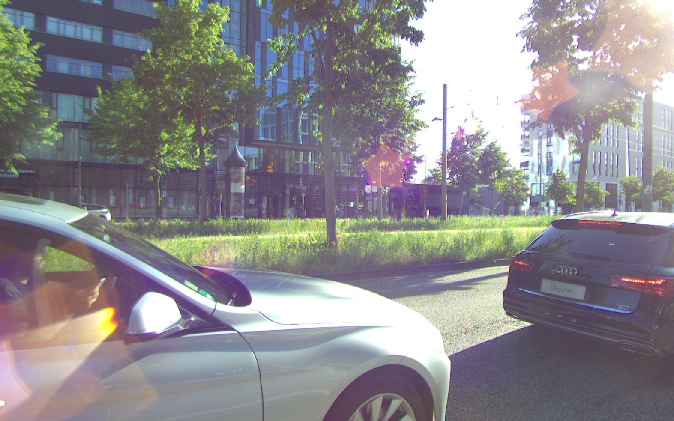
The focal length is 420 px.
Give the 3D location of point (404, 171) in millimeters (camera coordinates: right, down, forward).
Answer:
(6293, -3508, 39718)

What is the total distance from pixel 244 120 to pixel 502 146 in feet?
58.9

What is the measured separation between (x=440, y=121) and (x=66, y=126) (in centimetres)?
3262

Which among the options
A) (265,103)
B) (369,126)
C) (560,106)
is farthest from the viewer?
(369,126)

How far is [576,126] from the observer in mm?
14414

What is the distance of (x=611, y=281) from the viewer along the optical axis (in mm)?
3978

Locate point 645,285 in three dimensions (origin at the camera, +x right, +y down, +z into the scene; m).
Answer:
(2.72, 0.63, 3.83)

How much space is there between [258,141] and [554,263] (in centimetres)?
4416

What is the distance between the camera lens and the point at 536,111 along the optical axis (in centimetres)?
1478

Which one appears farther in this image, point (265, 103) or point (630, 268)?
point (265, 103)

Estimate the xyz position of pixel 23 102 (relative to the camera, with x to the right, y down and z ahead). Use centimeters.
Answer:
(-1881, -626, 2461)

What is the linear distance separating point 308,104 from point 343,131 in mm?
12578

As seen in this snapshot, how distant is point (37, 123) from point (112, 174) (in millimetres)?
12091

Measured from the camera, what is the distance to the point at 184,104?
17695 millimetres

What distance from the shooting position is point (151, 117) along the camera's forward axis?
17227 millimetres

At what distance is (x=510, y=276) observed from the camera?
4.93 m

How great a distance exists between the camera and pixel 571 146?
15.3m

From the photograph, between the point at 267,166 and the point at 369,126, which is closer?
the point at 369,126

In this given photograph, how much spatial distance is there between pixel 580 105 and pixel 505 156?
1561 centimetres

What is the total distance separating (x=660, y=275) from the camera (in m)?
3.77

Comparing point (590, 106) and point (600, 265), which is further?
point (590, 106)

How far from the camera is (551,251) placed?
4457mm

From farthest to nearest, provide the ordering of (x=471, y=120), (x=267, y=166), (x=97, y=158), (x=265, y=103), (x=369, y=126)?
1. (x=267, y=166)
2. (x=471, y=120)
3. (x=97, y=158)
4. (x=369, y=126)
5. (x=265, y=103)
